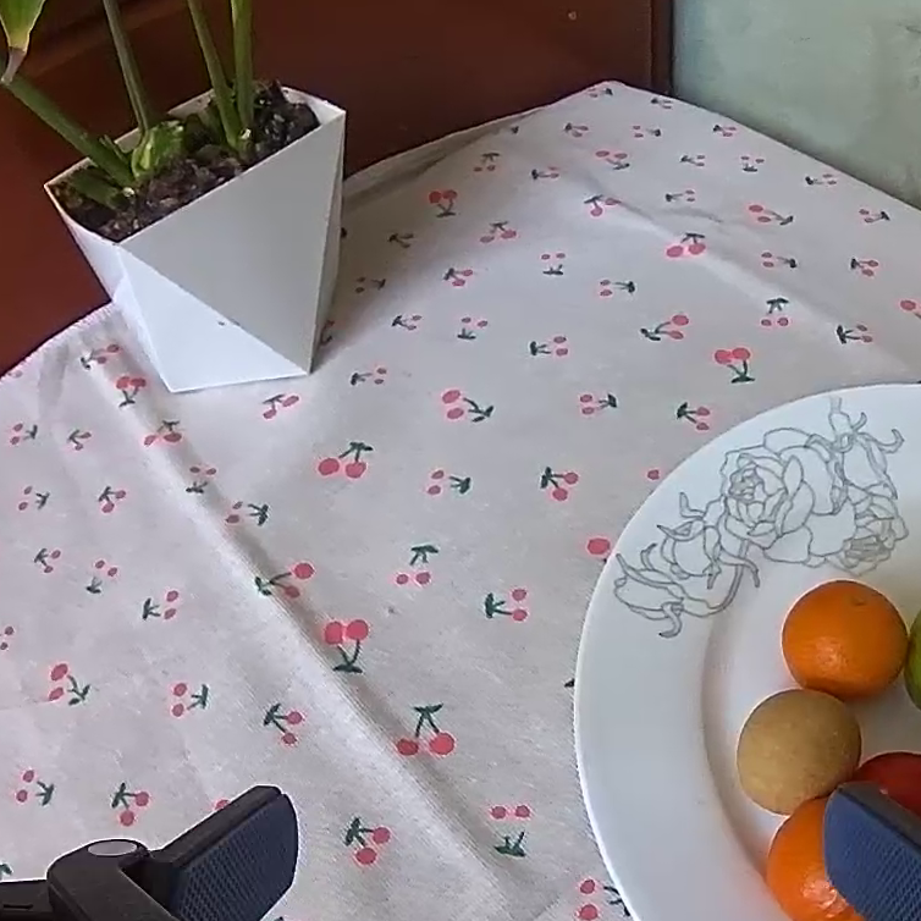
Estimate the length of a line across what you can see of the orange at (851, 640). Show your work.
True size: about 3.0 cm
Edge pixels: (784, 621), (905, 656)
Apparent size = sqrt((905 - 784)^2 + (656 - 621)^2) = 126 px
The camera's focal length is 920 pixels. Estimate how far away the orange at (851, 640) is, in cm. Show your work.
Distance = focal length * true size / apparent size = 920 * 3.0 / 126 = 21.9 cm
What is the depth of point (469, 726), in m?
0.229
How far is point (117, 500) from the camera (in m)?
0.282
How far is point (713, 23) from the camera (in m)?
0.409
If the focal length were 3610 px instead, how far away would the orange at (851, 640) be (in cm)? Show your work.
Distance = focal length * true size / apparent size = 3610 * 3.0 / 126 = 86.0 cm
